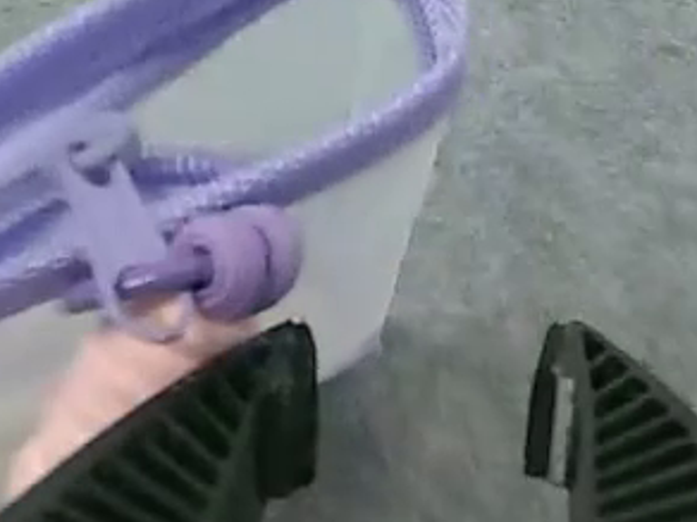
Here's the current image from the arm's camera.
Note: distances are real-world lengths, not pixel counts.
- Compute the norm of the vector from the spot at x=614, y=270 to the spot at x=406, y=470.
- Approx. 0.105 m
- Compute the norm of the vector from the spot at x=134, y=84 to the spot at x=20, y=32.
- Approx. 0.311 m
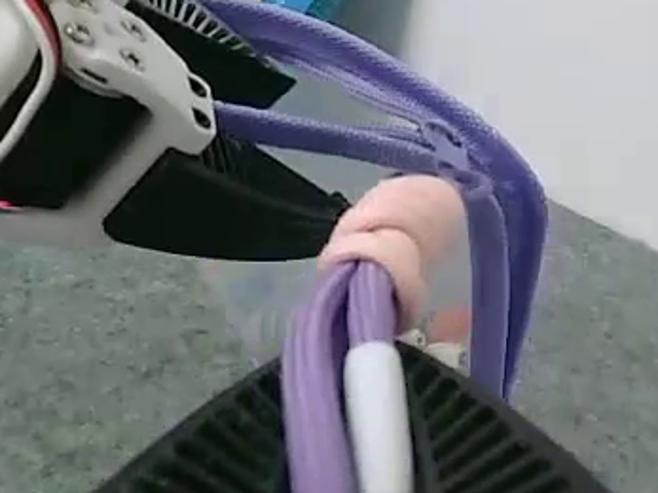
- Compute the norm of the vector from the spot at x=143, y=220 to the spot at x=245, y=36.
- Approx. 0.070 m
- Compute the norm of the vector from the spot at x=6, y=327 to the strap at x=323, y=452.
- Approx. 0.343 m
